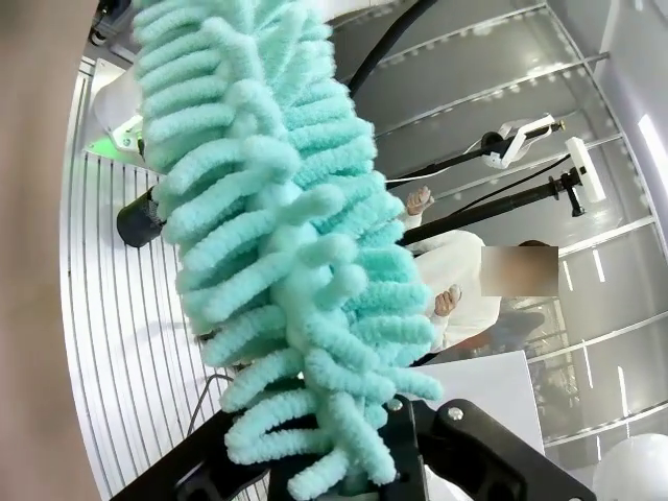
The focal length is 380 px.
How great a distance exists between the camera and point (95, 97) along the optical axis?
585 millimetres

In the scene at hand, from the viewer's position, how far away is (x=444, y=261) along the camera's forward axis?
5.040 feet

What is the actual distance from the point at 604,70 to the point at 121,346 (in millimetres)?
2944

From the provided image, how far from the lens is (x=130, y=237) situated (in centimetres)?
60.6

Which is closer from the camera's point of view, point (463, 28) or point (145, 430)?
point (145, 430)

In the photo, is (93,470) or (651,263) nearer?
(93,470)

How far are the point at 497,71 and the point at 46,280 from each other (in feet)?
9.021

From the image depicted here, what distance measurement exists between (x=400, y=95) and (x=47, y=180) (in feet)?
8.699

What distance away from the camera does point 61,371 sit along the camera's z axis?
322 mm

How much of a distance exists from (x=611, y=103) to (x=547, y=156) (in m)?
0.633

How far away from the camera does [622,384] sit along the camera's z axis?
1.773 m

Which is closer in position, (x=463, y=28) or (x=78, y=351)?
(x=78, y=351)

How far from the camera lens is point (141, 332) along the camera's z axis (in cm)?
59.3

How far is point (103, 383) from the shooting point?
49.2 centimetres

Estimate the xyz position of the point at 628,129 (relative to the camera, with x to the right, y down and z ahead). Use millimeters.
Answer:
(1897, -817, 1813)

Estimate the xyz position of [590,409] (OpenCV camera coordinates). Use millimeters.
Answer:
(1615, 969, 1867)

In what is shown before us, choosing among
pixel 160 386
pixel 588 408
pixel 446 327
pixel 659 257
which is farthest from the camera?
pixel 588 408

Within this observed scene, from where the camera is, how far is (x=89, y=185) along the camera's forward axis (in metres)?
0.560

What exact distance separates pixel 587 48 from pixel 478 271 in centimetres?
196.8

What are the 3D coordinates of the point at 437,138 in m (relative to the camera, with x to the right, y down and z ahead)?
(0.714, -0.820, 2.477)

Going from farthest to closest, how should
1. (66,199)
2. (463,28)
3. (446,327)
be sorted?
(463,28) > (446,327) > (66,199)

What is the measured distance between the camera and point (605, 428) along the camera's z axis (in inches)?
70.28

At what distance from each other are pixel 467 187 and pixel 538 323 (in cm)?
98.3
